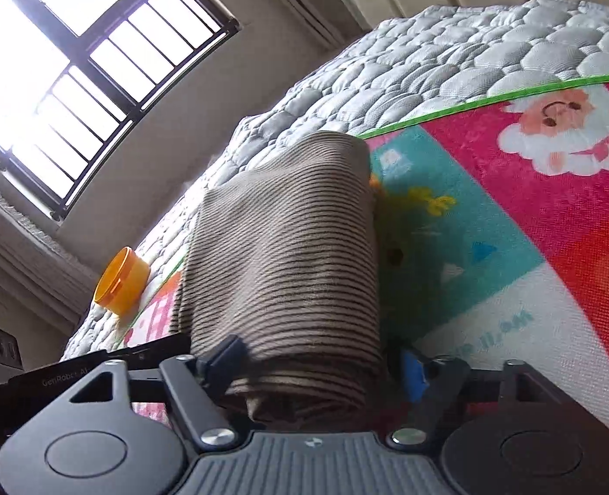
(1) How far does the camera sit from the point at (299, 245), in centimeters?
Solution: 14.6cm
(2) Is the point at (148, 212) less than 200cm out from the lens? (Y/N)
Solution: Y
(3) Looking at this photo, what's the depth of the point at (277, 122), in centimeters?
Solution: 56.2cm
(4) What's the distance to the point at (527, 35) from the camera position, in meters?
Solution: 0.260m
